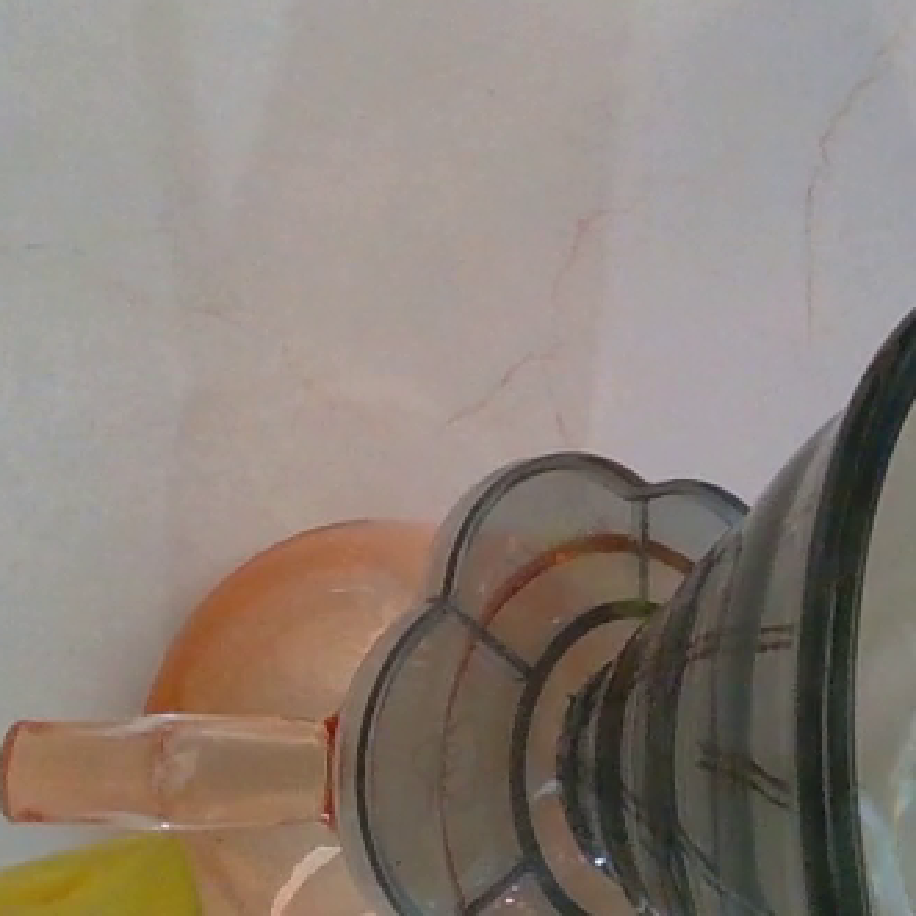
**Question:** As seen from the wrist camera, should the orange cup at [255, 654] be pushed left or right so that it lines up with the gripper?
**Answer:** right

**Question:** Would the fingertips end up beyond the orange cup at [255, 654] if the gripper moved forward exactly 190 mm? (Y/N)
**Answer:** Y

